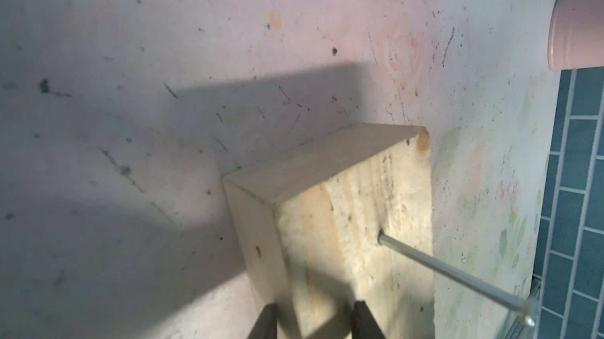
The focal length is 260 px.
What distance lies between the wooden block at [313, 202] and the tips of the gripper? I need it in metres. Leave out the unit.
0.044

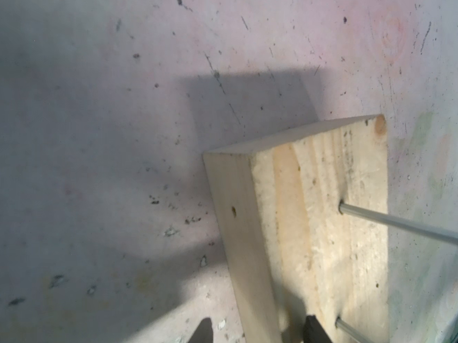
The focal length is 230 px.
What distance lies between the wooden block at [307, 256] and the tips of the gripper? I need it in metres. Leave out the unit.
0.033

